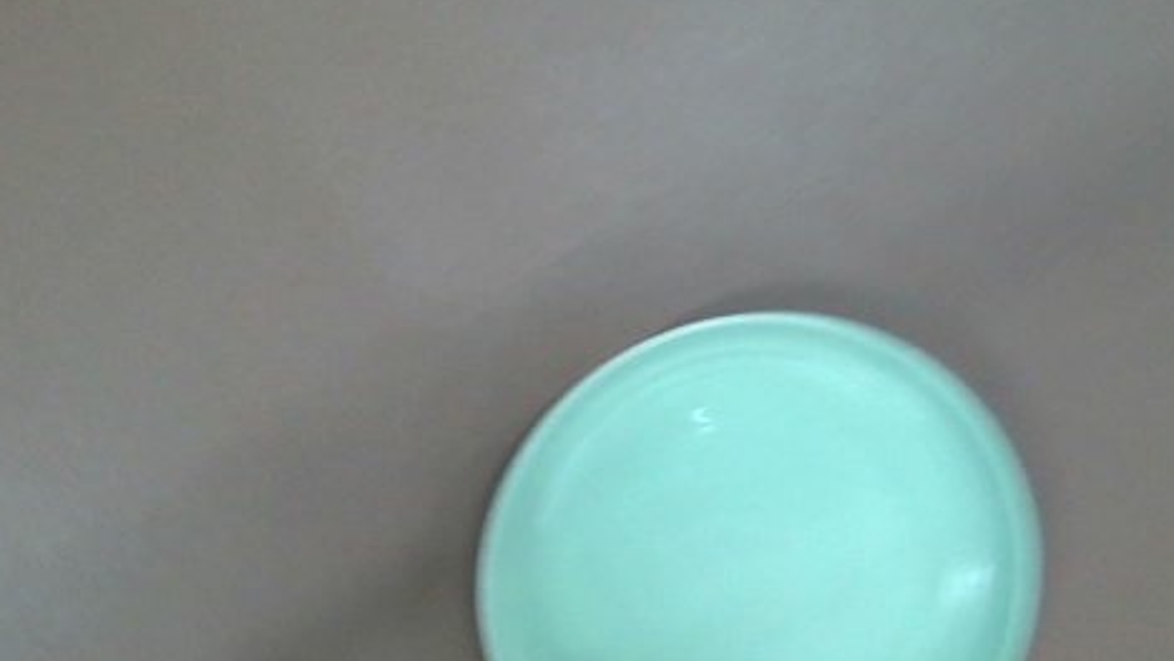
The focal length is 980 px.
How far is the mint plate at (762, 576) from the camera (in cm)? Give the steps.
True size ≈ 20.0 cm
Opposite edges: (476, 579), (1039, 579)
Size in the image = 1039 − 476 = 563 px
Depth = focal length × true size ÷ size in the image = 980 × 20.0 ÷ 563 = 34.8 cm
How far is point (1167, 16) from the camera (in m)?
0.338
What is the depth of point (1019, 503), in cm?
34.4
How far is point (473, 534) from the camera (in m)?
0.361
